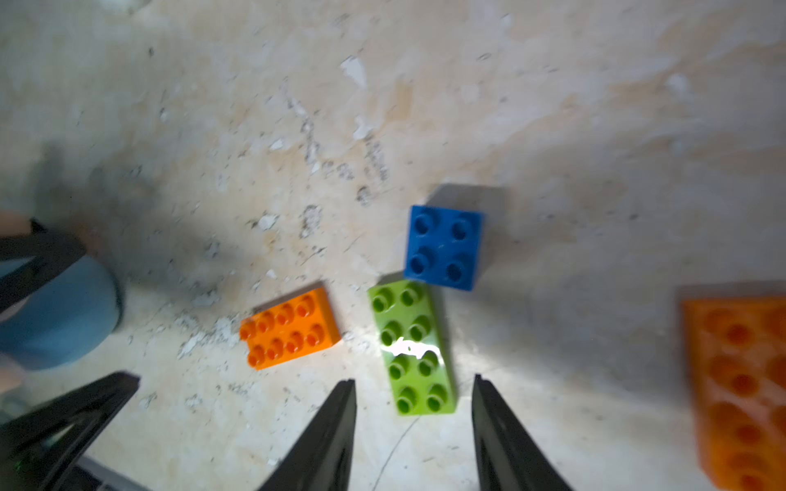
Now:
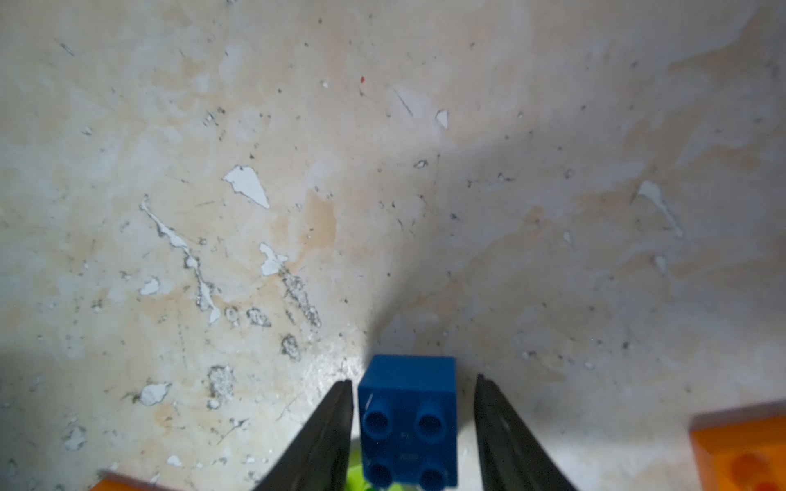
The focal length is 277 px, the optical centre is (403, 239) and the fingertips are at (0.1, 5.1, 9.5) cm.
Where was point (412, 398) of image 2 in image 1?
[451, 212]
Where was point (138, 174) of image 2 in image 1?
[283, 62]
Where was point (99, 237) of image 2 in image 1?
[251, 106]
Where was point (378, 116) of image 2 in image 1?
[458, 18]
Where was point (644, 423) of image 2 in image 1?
[641, 287]
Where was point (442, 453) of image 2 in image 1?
[464, 253]
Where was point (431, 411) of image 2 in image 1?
[461, 221]
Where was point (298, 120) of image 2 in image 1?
[398, 23]
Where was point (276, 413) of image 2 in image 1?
[345, 245]
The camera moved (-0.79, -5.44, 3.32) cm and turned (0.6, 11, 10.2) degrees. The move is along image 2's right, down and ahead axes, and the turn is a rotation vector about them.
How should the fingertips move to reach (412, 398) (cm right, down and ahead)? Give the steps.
Same point in image 1: (451, 212)
Lens distortion: small
With the camera's turn undone = (451, 212) rotated by (-0.6, -11, -10.2) degrees = (392, 212)
Disparity in y = 212 - 398 = -186 px
Pixels from centre = 212 - 239 = -27 px
Depth = (focal length * move down - pixels from centre * move ahead) / disparity = (277 * (-5.44) - (-27) * 3.32) / (-186) = (-1506.88 - (-89.64)) / (-186) = -1417.24 / (-186) = 7.6 cm
Right of the camera ≈ 0.2 cm
Down from the camera ≈ 4.1 cm
Offset = (right, down, depth) - fingertips = (0.2, 4.1, 7.6) - (0.1, 5.1, 9.5) = (0.1, -1.0, -1.9) cm
Between the fingers? maybe
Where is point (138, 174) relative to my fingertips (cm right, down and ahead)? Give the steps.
Same point in image 1: (283, 62)
Lens distortion: small, but non-square pixels can throw off triangulation
Depth ≈ 11.3 cm
Right of the camera ≈ -10.9 cm
Down from the camera ≈ -2.5 cm
Offset = (right, down, depth) - fingertips = (-10.9, -2.5, 11.3) - (0.1, 5.1, 9.5) = (-11.0, -7.6, 1.8) cm
Between the fingers? no
